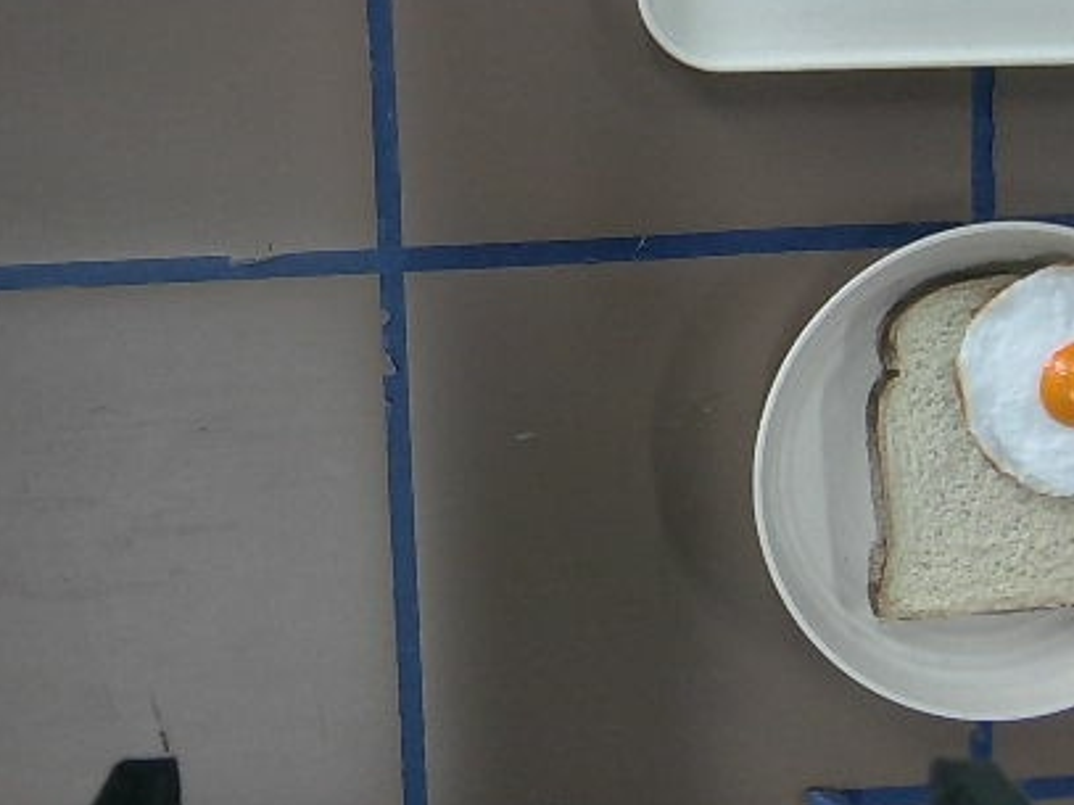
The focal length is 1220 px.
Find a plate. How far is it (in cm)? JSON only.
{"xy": [1043, 661], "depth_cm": 50.1}
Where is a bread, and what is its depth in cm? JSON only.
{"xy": [967, 542], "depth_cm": 48.8}
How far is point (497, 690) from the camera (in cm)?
51.0
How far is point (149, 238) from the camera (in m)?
0.487
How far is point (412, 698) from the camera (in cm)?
51.0
